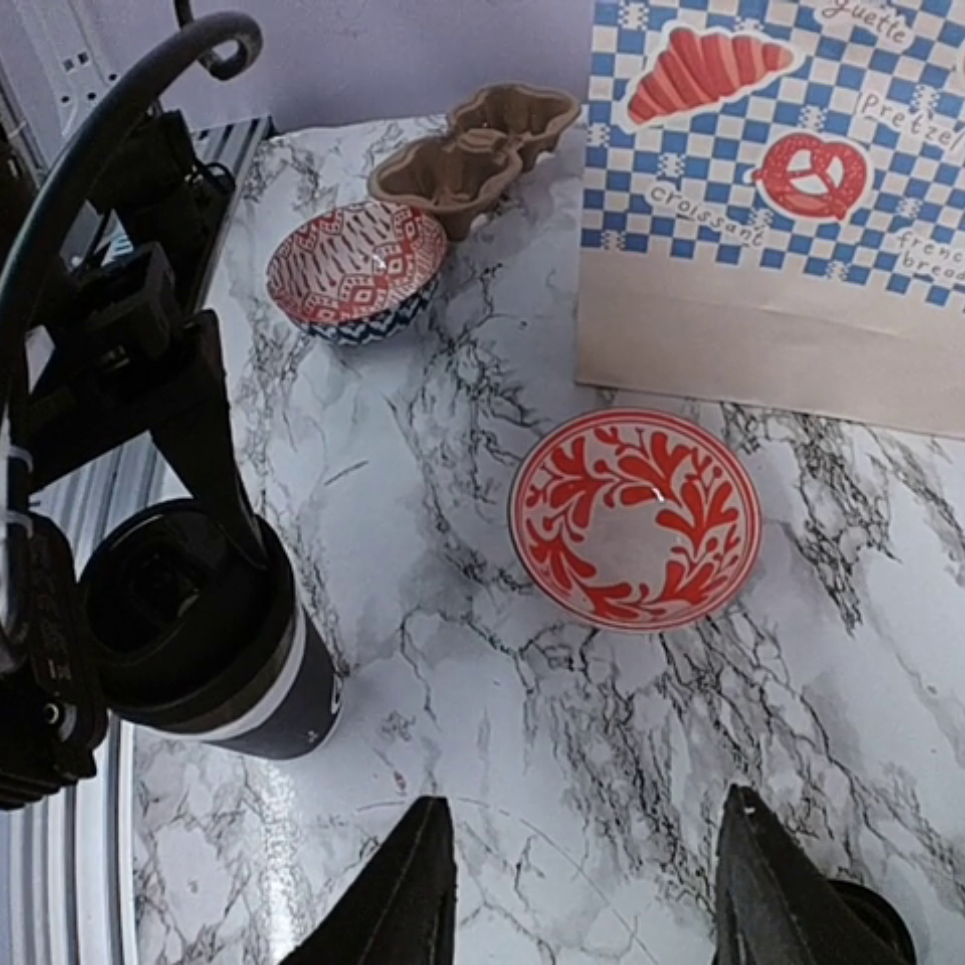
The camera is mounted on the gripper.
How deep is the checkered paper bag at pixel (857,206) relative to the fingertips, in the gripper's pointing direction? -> 26.2 centimetres.
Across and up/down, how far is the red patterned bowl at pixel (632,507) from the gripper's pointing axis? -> Right: 2.8 centimetres, down: 8.4 centimetres.
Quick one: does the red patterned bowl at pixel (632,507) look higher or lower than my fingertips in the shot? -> Higher.
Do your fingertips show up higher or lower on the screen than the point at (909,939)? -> Higher.
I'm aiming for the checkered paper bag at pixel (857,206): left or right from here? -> Right.
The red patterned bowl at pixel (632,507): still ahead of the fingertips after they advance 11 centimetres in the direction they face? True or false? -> True.
